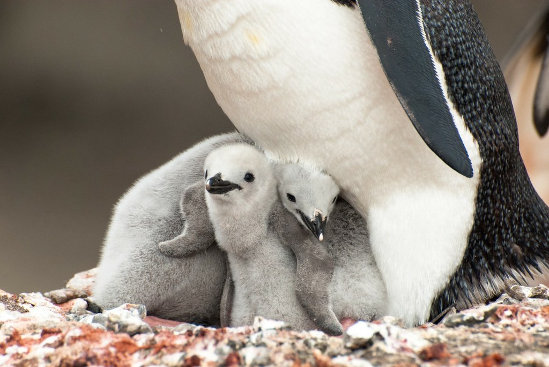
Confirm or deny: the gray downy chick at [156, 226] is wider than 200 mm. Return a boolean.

False

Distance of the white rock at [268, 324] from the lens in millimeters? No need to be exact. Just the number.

759

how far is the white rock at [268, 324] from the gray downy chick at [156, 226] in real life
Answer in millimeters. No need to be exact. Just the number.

200

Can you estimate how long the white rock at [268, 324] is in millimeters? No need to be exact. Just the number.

27

